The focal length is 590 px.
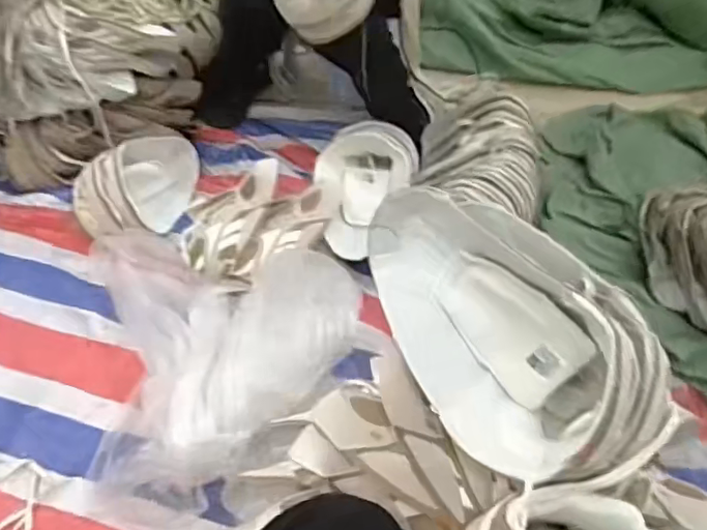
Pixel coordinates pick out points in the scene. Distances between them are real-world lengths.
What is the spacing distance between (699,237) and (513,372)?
709 millimetres

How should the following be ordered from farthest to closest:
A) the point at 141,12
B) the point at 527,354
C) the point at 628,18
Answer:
1. the point at 628,18
2. the point at 141,12
3. the point at 527,354

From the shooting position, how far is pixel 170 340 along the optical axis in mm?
868

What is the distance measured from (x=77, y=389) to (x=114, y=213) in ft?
1.01

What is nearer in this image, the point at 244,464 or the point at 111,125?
the point at 244,464

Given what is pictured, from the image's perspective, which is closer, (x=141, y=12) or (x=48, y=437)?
(x=48, y=437)

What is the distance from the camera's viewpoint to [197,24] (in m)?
1.20

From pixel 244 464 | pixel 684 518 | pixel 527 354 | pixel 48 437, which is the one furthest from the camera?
pixel 48 437

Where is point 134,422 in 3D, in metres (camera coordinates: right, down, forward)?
(-0.331, 0.238, 0.885)

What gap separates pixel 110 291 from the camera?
999 mm

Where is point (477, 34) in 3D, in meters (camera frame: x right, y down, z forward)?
(0.317, -0.588, 1.492)

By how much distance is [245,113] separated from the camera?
53.31 inches

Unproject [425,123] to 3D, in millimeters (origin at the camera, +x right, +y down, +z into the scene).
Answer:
(156, -304, 1261)

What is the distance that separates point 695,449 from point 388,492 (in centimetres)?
55.5

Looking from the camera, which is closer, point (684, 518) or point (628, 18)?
point (684, 518)

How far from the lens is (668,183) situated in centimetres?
117.3

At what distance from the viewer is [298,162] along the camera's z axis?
1.26 m

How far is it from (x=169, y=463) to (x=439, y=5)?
130.1 centimetres

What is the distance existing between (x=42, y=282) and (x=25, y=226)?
0.474 ft

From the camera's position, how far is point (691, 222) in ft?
3.31

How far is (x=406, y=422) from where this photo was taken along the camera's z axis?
0.51 m

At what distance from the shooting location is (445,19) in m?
1.52

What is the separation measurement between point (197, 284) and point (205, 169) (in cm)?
34.9
